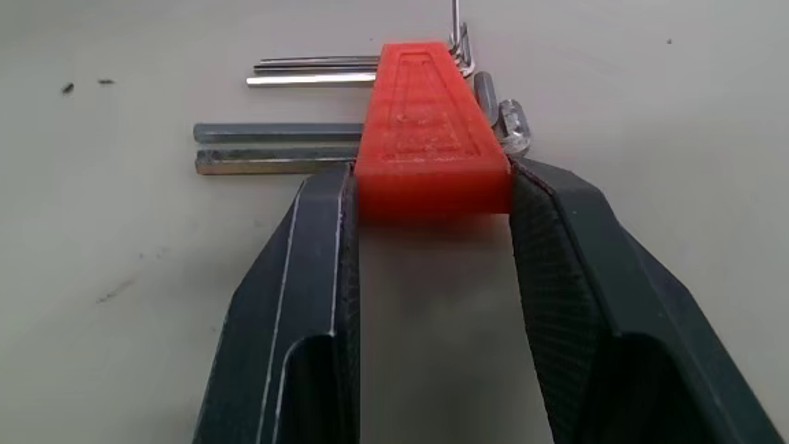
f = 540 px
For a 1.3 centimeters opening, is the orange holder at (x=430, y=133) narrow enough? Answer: No.
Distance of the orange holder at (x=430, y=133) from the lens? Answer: Close to 10 centimeters.
